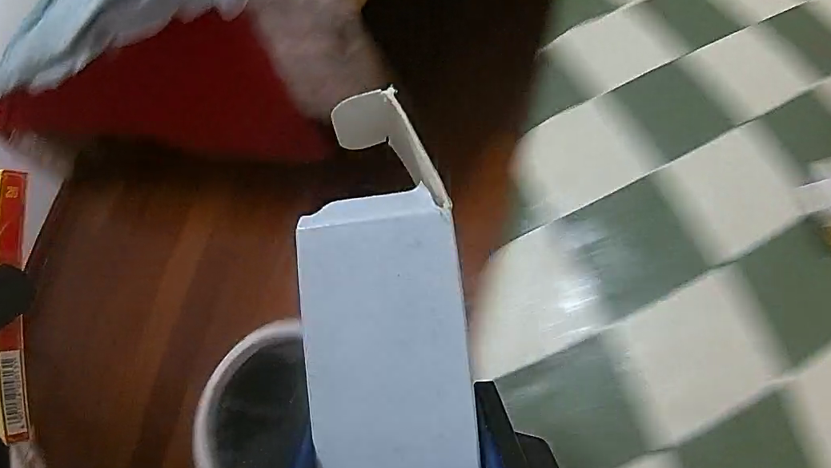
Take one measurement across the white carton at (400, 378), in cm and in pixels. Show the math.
Actual size ~ 3.3 cm
Edges: (308, 388), (469, 371)
Size in pixels = sqrt((469 - 308)**2 + (388 - 371)**2) = 162 px
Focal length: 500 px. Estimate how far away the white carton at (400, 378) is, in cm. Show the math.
Depth = focal length * actual size / size in pixels = 500 * 3.3 / 162 = 10.2 cm
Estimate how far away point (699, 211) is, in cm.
25.0
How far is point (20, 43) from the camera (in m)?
1.046
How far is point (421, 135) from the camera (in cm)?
95.5
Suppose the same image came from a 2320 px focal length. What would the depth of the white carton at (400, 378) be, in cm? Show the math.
Depth = focal length * actual size / size in pixels = 2320 * 3.3 / 162 = 47.3 cm
